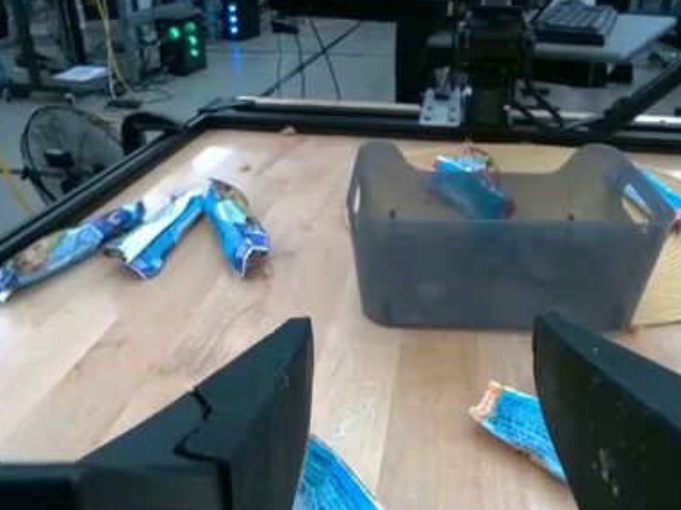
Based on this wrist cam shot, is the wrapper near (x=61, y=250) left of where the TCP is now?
yes
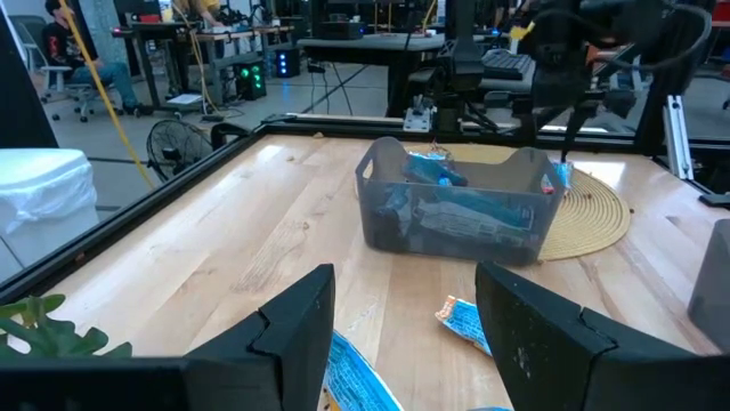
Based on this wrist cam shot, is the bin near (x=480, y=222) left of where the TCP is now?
no
